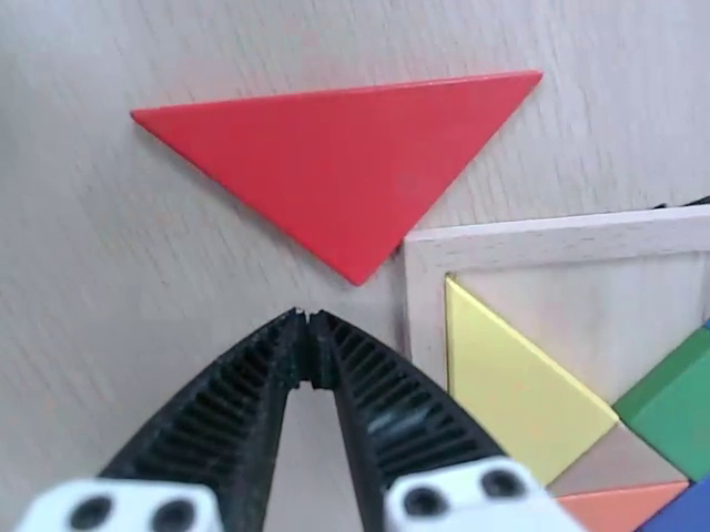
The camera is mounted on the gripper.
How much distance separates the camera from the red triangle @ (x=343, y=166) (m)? Around 0.123 m.
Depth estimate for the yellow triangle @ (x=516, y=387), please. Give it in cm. Depth: 14.2 cm.
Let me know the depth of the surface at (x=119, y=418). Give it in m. Approximately 0.146 m.
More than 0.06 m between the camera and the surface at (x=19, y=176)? yes
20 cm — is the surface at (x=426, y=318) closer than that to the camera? yes
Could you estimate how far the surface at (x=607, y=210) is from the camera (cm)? Roughly 13.5 cm from the viewpoint.
